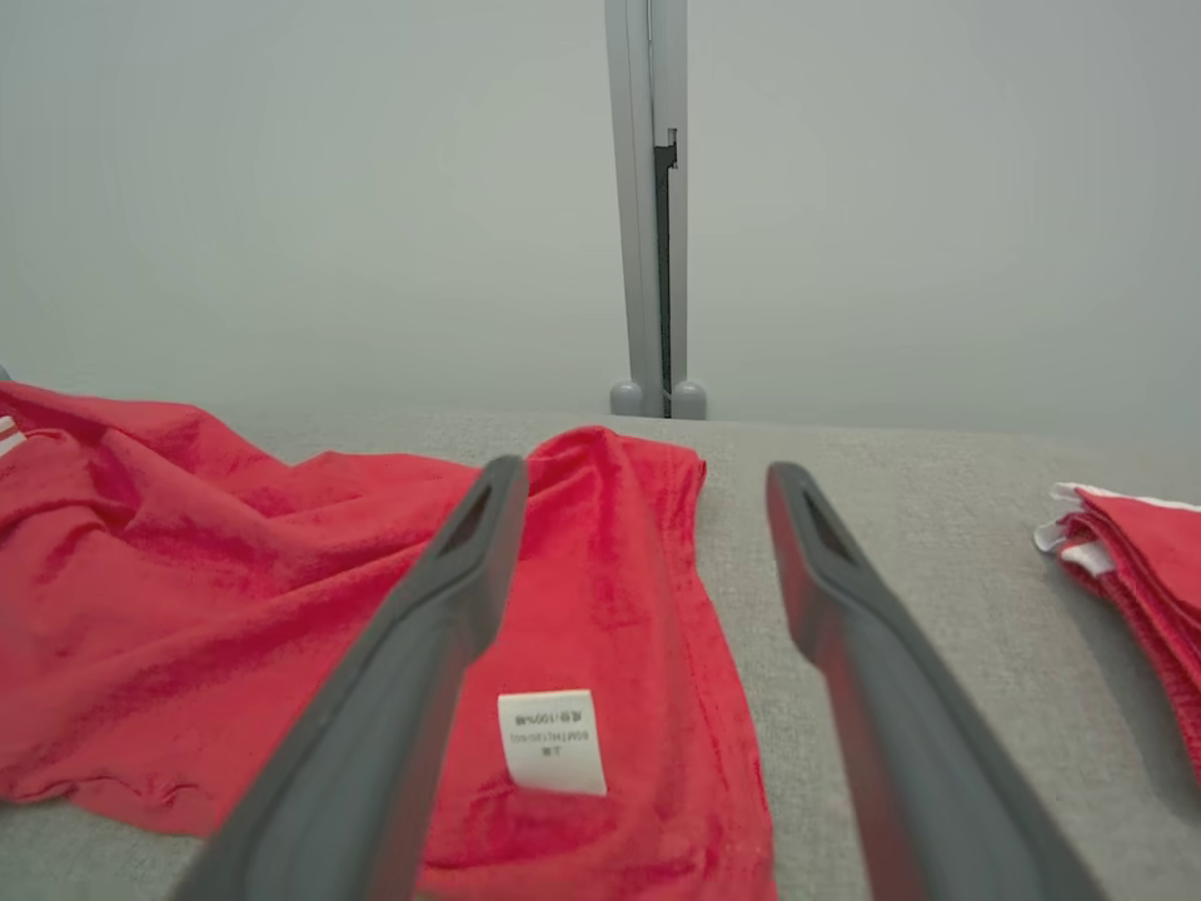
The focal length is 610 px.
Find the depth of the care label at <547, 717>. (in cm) 15.6 cm
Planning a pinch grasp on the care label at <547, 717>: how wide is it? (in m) 0.024 m
